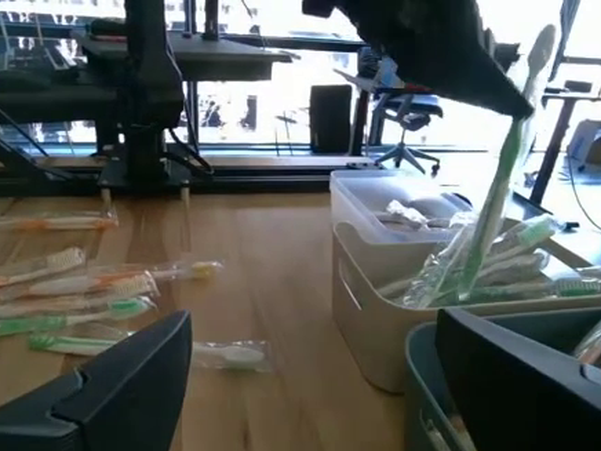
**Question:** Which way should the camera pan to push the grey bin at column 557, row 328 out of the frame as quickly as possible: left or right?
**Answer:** left

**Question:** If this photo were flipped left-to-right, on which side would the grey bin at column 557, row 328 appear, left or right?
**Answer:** left

